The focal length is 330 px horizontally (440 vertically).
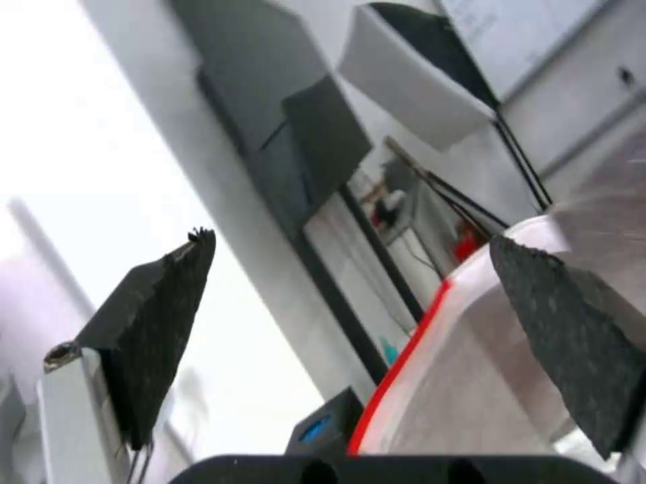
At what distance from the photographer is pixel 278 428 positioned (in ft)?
3.032

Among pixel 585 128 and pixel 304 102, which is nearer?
pixel 304 102

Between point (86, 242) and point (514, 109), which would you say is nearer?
point (86, 242)

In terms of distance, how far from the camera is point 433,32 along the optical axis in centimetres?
150.1

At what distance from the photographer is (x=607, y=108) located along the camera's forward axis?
2319mm

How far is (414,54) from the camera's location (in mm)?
1312

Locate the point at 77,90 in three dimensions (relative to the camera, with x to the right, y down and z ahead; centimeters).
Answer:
(-62.6, -29.0, 82.0)

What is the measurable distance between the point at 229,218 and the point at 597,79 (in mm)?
2716

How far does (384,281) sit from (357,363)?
17.68 inches

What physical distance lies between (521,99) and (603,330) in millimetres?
2866

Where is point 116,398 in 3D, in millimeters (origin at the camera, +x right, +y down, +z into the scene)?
(-48, 27, 76)

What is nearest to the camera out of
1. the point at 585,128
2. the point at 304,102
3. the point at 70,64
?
the point at 70,64

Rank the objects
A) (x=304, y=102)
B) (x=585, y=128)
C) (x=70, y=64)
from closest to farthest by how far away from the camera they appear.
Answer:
(x=70, y=64)
(x=304, y=102)
(x=585, y=128)

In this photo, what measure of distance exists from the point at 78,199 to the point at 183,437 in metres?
0.632

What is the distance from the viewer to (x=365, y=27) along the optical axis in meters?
1.243

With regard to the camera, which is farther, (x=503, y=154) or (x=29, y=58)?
(x=503, y=154)

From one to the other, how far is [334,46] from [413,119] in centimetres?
84.3

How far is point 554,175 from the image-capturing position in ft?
8.162

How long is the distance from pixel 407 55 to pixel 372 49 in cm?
14.9

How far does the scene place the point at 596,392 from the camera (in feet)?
0.253

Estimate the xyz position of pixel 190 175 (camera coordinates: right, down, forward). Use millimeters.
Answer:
(-341, -129, 831)

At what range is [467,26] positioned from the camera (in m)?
2.269

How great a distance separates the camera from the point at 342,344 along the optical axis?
101.2 centimetres
